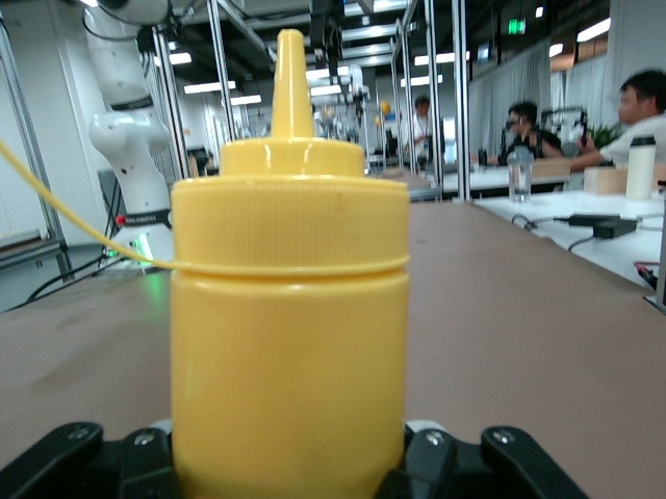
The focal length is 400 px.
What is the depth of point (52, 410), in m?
0.449
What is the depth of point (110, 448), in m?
0.105
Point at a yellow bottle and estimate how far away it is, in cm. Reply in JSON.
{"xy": [289, 304], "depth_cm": 7.9}
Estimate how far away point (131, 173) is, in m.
1.000
